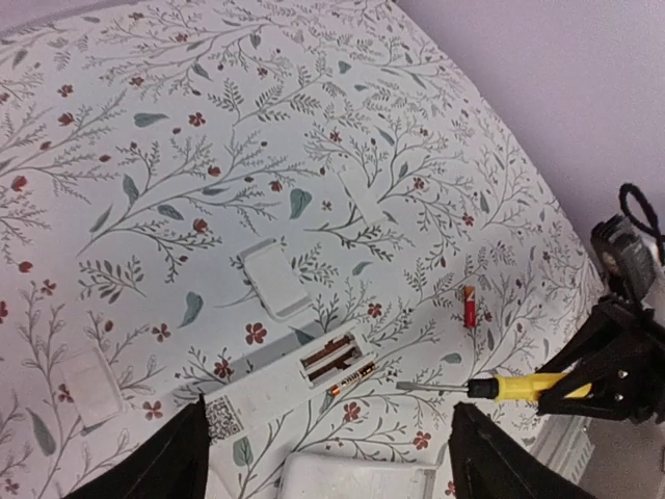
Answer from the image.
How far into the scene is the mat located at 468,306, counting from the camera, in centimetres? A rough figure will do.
34 centimetres
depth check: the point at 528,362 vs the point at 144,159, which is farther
the point at 528,362
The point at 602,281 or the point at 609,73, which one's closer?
the point at 609,73
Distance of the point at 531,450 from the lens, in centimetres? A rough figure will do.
30 centimetres
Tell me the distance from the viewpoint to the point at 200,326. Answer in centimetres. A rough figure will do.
23 centimetres
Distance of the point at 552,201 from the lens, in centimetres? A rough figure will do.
52 centimetres
